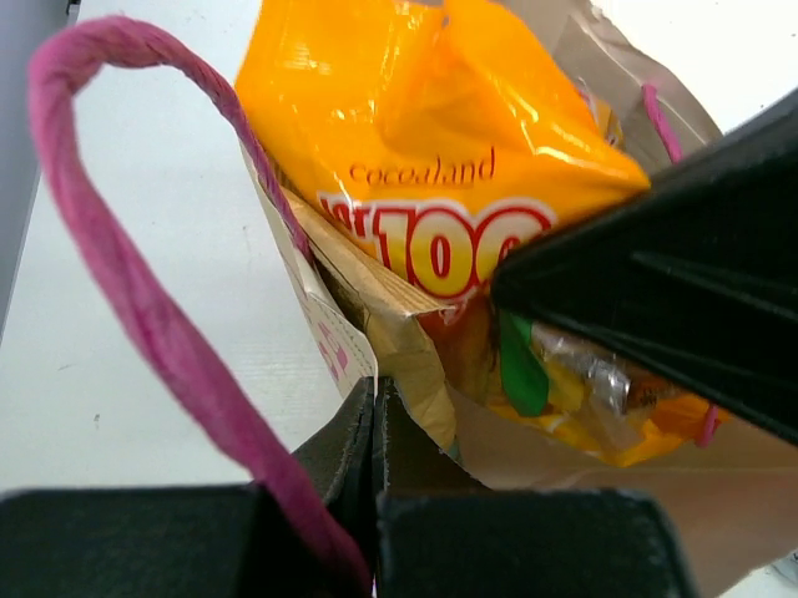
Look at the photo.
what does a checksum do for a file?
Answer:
It gives you a short value computed from the file's contents so you can check whether the data got changed or corrupted.
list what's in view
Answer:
paper bag, pink rope handles, orange snack packaging, black gripper parts, white surface
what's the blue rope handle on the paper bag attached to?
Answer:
The rope handle is pink, not blue, and it's attached to the brown paper bag.
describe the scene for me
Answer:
A brown paper bag with twisted pink handles sits on a white surface, with shiny, colorful snack packaging inside. Dark gripper parts reach in from the bottom and right, close to the bag's rim.
